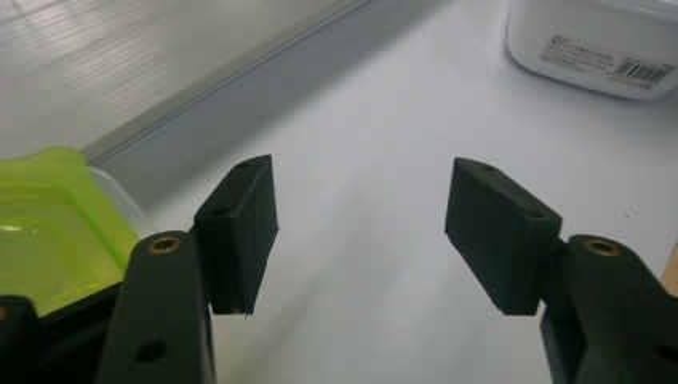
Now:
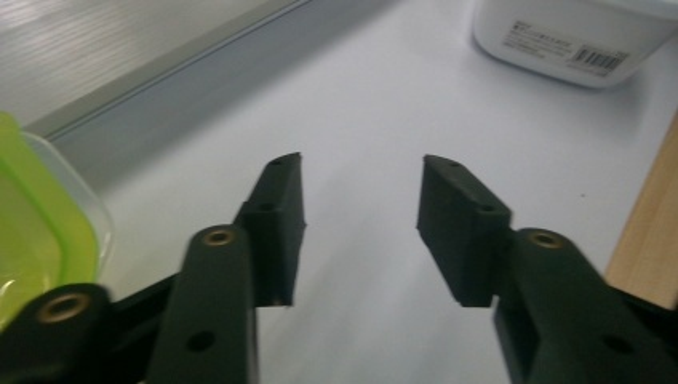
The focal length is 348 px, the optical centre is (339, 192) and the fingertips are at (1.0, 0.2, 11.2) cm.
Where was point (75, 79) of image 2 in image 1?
[122, 103]
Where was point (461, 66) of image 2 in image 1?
[496, 81]
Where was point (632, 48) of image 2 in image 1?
out of view
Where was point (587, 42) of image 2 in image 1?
[630, 55]
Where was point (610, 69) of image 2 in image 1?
[654, 82]
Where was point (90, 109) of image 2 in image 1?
[137, 131]
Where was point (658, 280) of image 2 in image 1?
out of view
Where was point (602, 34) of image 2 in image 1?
[647, 47]
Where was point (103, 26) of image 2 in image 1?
[145, 50]
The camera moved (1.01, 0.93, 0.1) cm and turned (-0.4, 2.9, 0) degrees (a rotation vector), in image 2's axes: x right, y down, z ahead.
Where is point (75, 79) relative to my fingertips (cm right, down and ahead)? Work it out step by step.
Same point in image 1: (122, 103)
Lens distortion: small
With the camera's turn undone = (122, 103) rotated by (0.4, -2.9, 0) degrees = (96, 97)
Disparity in x = 96 - 75 = 21 px
Pixels from centre = 96 - 339 = -243 px
Depth = (focal length * move right - pixels from centre * move ahead) / disparity = (348 * 1.01 - (-243) * 0.1) / 21 = (351.48 - (-24.3)) / 21 = 375.78 / 21 = 17.9 cm
Right of the camera = (x - centre x) * depth / focal length = (75 - 339) * 17.9 / 348 = -13.6 cm
Down from the camera = (y - centre y) * depth / focal length = (79 - 192) * 17.9 / 348 = -5.8 cm
Offset = (right, down, depth) - fingertips = (-13.6, -5.8, 17.9) - (1.0, 0.2, 11.2) = (-14.6, -6.0, 6.7) cm
Between the fingers? no
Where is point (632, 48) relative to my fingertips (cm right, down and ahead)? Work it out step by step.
Same point in image 1: out of view, so can't triangulate
Depth by eye: about 19.9 cm
Right of the camera: about 16.9 cm
Down from the camera: about -8.3 cm
Offset = (right, down, depth) - fingertips = (16.9, -8.3, 19.9) - (1.0, 0.2, 11.2) = (15.9, -8.5, 8.7) cm
Between the fingers? no
